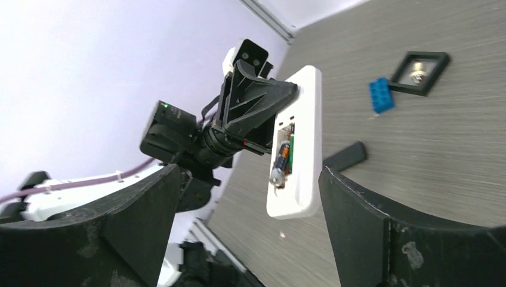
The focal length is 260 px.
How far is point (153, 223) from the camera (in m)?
0.111
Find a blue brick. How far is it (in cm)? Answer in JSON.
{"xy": [382, 100], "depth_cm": 44.7}
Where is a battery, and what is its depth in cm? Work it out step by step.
Pixel: (276, 179)
Endpoints: (275, 186), (283, 141)
Span in pixels = sqrt((283 - 275)**2 + (186 - 141)**2) = 46 px
Actual span ~ 3.7 cm
Distance = focal length * actual span / span in pixels = 260 * 3.7 / 46 = 20.9 cm
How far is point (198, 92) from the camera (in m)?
0.813
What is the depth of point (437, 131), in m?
0.370
